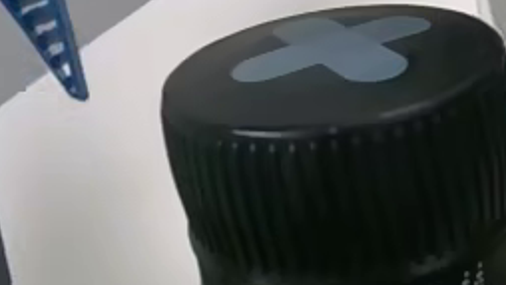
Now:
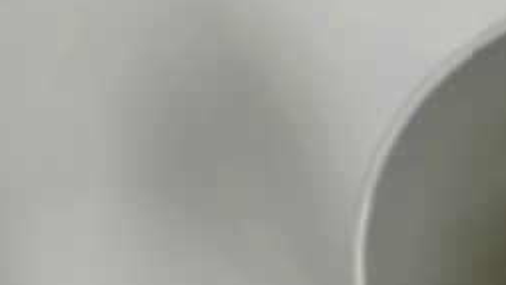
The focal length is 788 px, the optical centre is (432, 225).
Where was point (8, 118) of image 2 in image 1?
[141, 110]
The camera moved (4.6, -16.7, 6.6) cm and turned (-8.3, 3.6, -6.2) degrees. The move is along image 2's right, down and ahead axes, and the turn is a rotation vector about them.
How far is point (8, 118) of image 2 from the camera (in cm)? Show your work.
Match in image 1: (141, 110)
Lens distortion: small
With the camera's turn undone = (141, 110) rotated by (8.3, -3.6, 6.2) degrees = (93, -50)
Parallax in y = -50 − 118 = -168 px
Pixels from centre = -50 − 225 = -275 px
Depth = (focal length × move down − pixels from centre × move ahead) / parallax = (788 × (-16.7) − (-275) × 6.6) / (-168) = (-13159.6 − (-1815)) / (-168) = -11344.6 / (-168) = 67.5 cm
